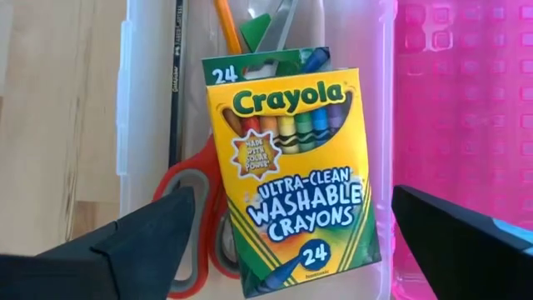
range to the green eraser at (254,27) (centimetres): 16.0
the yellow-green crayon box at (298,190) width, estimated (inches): 2.6
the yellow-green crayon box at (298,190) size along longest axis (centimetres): 9.3
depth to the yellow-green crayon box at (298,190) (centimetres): 12.1
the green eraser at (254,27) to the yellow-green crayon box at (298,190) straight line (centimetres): 10.1
